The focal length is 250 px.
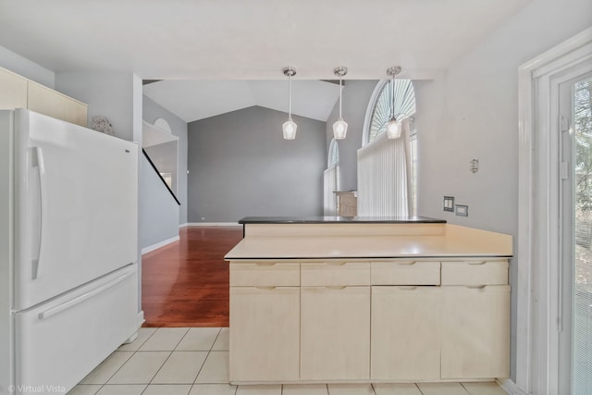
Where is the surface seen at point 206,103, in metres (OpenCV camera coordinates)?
(-2.71, -2.86, 7.67)

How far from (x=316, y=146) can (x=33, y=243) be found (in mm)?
8214

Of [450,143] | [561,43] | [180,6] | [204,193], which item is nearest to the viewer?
[561,43]

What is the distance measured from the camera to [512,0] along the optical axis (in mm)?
1390

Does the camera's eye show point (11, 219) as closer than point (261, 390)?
Yes

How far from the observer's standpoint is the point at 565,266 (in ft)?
4.29

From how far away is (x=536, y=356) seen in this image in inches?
55.6

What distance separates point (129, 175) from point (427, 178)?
2570 mm

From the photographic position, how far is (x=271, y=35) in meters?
1.73

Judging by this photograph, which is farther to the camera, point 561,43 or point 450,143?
point 450,143

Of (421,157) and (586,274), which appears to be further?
(421,157)

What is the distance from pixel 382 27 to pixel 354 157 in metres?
3.43

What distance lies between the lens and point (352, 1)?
1422mm

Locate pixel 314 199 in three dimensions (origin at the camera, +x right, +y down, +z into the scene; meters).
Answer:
(0.67, 0.07, 8.91)

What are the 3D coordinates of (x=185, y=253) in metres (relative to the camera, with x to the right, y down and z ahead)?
(-2.15, 1.08, 4.93)

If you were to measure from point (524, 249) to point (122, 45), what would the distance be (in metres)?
2.94

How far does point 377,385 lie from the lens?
159 cm

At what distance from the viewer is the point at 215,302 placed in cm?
280

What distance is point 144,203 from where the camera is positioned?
4.71 m

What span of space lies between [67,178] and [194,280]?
2.34 meters

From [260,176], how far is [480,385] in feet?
25.9

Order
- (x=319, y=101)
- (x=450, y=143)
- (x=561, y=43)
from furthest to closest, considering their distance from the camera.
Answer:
(x=319, y=101) > (x=450, y=143) > (x=561, y=43)

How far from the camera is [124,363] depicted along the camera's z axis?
1.80m
